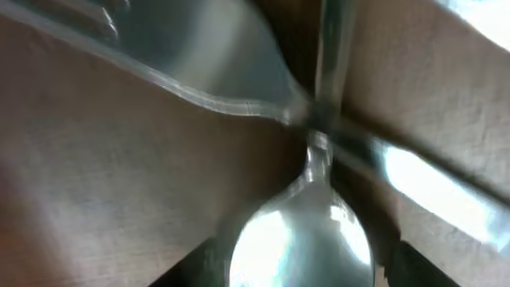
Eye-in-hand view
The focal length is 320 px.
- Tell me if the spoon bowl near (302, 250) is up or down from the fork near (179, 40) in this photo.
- down
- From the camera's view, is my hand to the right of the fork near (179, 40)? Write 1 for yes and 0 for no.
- 1
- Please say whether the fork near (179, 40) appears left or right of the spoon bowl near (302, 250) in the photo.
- left
